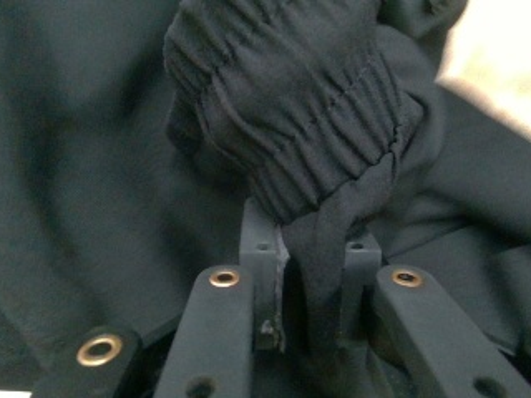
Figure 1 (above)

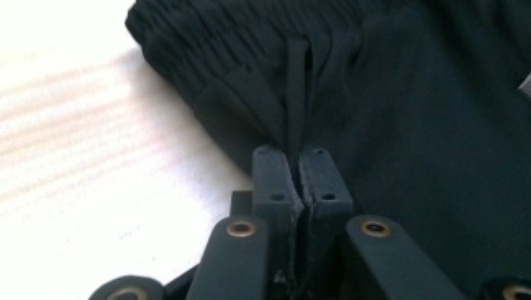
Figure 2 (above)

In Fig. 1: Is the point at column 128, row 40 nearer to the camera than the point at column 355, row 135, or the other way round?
The nearer one is the point at column 355, row 135.

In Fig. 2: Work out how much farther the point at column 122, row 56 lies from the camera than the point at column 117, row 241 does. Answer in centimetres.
Roughly 3.5 cm.

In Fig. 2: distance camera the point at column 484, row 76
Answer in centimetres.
It's about 19.6 cm away.

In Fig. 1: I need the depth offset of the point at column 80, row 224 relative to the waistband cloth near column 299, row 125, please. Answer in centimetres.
by 4.5 cm

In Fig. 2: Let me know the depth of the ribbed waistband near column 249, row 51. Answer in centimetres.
Close to 13.7 cm.

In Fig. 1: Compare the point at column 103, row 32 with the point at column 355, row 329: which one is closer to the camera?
The point at column 355, row 329 is nearer the lens.

